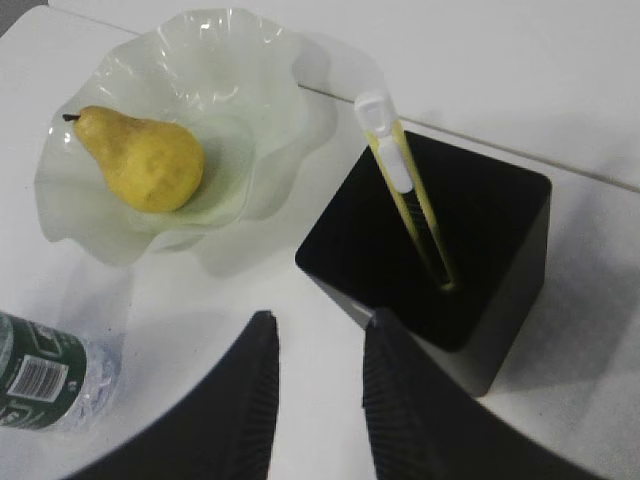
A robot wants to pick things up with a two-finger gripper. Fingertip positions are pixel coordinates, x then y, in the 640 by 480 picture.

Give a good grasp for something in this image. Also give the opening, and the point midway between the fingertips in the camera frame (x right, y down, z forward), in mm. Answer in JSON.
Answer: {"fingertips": [[346, 147], [428, 127]], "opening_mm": 34, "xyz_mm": [26, -34, 200]}

